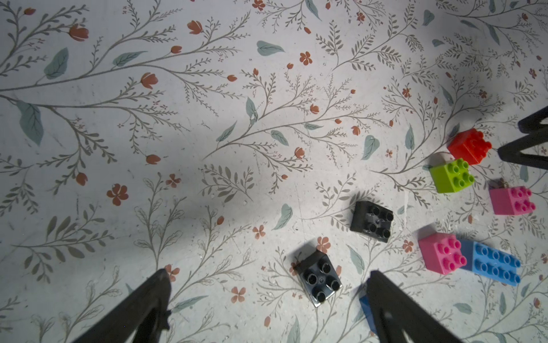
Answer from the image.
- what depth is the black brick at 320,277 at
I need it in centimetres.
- The camera is 17.4 cm from the black brick at 320,277.
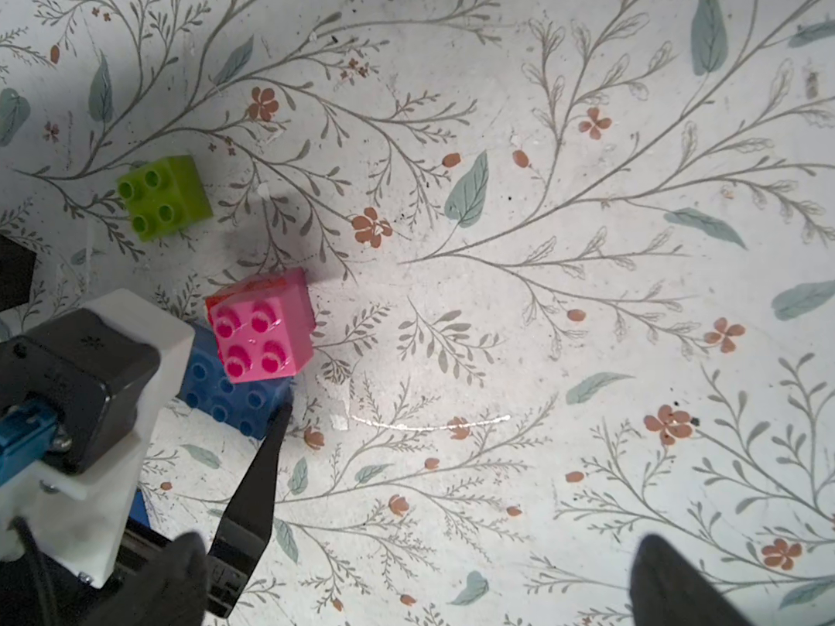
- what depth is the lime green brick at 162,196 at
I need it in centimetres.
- The camera is 25.2 cm from the lime green brick at 162,196.
